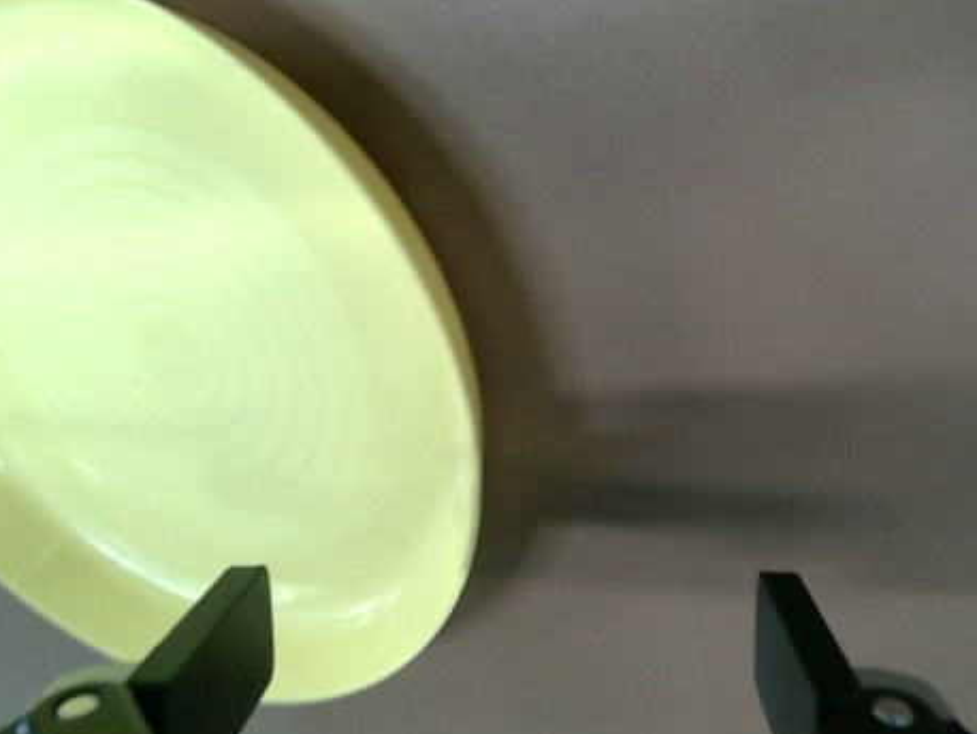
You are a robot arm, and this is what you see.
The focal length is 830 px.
- sideways and up-down end effector shift to the plate near x=146, y=353 (centimeters; use signs: + is left and down): [9.1, -4.1]
- the plate near x=146, y=353 depth (centimeters): 19.4
